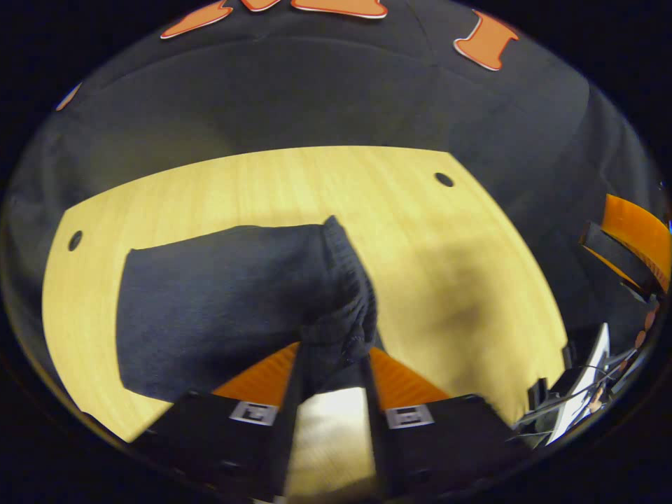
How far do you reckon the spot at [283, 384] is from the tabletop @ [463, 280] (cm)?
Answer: I'd say 23.6 cm.
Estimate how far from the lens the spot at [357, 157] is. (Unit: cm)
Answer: Looks like 35.1 cm.
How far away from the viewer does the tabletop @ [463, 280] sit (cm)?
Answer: 23.5 cm or so.
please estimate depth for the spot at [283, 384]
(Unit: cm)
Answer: It's about 8.0 cm away.
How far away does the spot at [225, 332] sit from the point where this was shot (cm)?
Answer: Depth: 16.2 cm.
